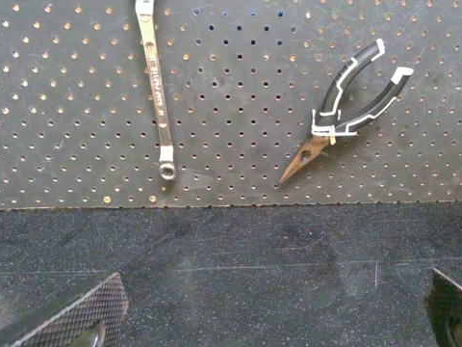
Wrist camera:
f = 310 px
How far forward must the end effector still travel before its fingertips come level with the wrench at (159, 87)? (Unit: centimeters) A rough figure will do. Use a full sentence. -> Projected onto the approach axis, the distance from the fingertips to the wrench at (159, 87) comes to 22 cm.
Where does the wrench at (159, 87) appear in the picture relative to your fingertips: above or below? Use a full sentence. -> The wrench at (159, 87) appears above the fingertips in the picture.
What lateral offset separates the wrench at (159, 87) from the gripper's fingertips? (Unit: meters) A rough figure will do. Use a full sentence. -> The left/right displacement of the wrench at (159, 87) relative to the tool tip is 0.12 m left.
